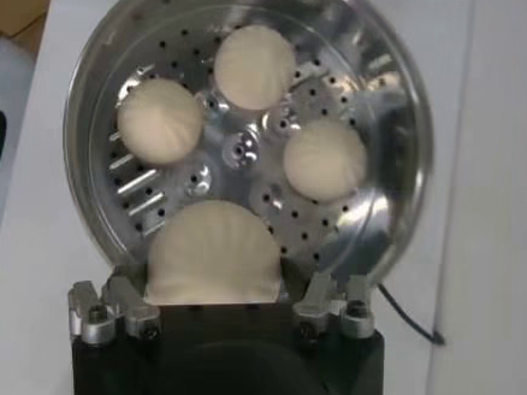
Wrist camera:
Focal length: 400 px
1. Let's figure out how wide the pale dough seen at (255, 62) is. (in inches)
2.9 inches
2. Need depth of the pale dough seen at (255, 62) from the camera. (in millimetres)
351 millimetres
